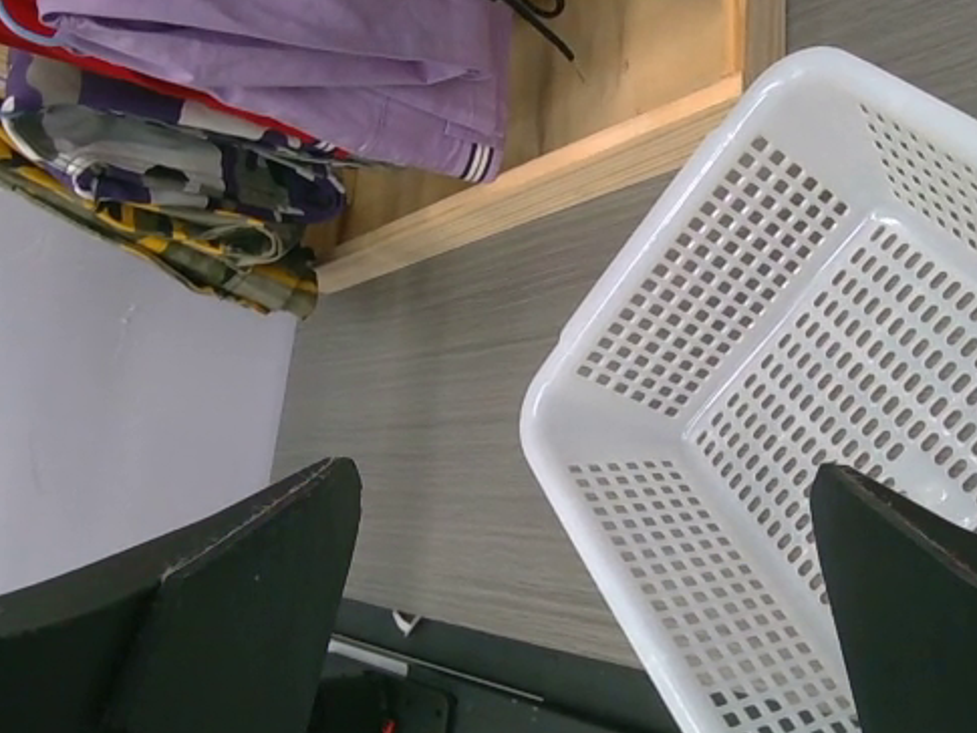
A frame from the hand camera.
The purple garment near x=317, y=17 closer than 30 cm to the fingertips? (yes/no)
No.
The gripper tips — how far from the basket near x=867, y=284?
33.3 cm.
